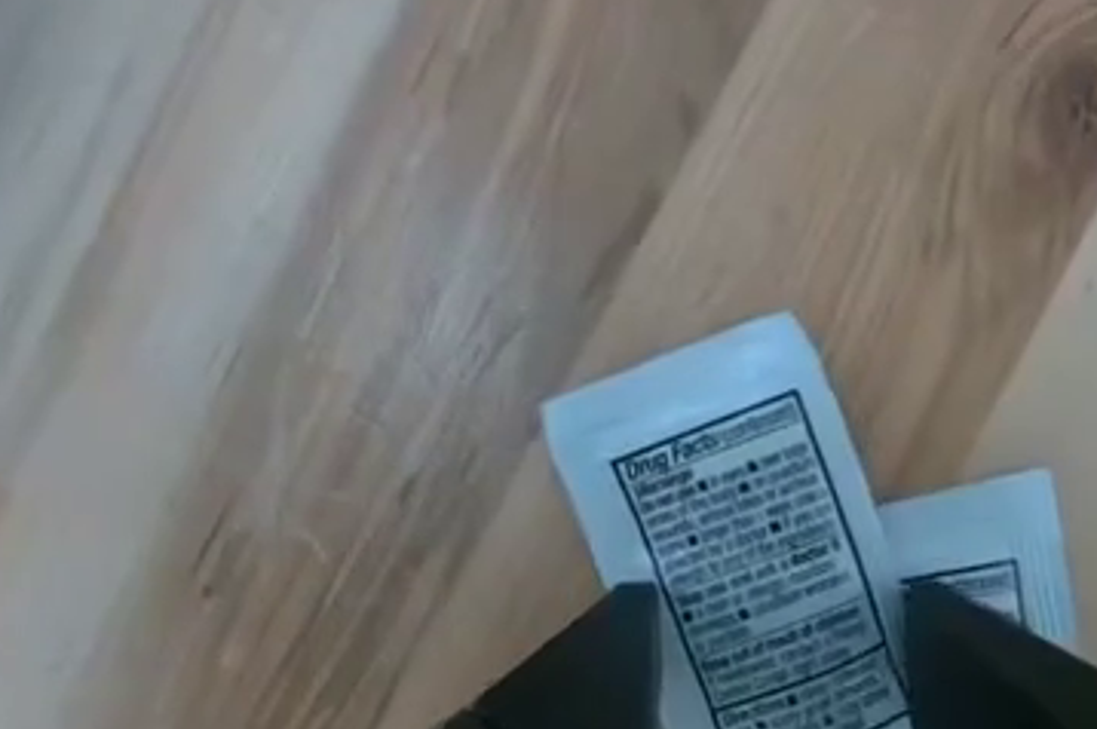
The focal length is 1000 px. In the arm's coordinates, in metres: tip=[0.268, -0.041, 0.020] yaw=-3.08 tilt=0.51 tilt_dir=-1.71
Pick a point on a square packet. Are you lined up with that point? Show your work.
Square packet: at (743, 592)
Where the gripper would land: (784, 635)
Offset right in the image ≈ -0.005 m
Offset up in the image ≈ 0.004 m
Image right, in the arm's axes = (cos(yaw), sin(yaw)) = (cos(-3.08), sin(-3.08)) = (-0.998, -0.062)
Image up, in the arm's axes = (-sin(yaw), cos(yaw)) = (0.062, -0.998)
Move = offset right × image right + offset up × image up = -0.005 × (-0.998, -0.062) + 0.004 × (0.062, -0.998) = (0.005, -0.004) m
Goal = tip + move = (0.268, -0.041) + (0.005, -0.004) = (0.273, -0.045) m
Length of the move = √(0.005² + (-0.004)²) = 0.006 m
Lined up (within 0.02 m)? 0.006 < 0.02, so yes
